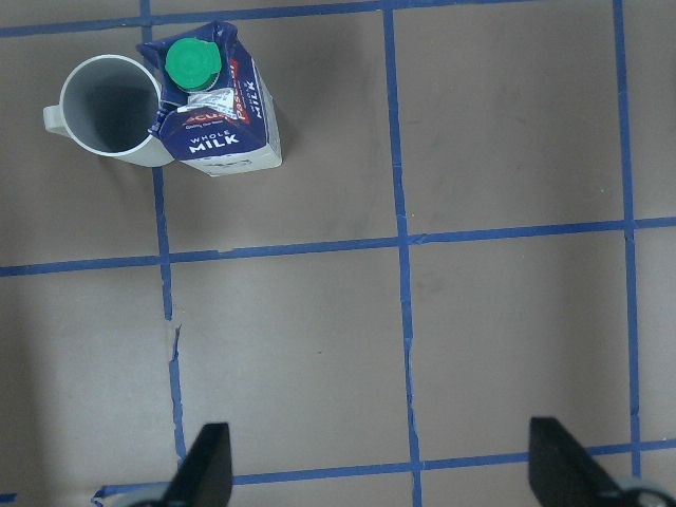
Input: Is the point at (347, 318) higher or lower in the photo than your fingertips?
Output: Higher.
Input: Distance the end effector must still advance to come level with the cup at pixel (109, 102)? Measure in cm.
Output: 32.2 cm.
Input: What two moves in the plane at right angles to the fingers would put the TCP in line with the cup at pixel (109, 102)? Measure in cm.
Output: Left: 23.1 cm, up: 16.5 cm.
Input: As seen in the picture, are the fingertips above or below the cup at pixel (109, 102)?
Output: Below.
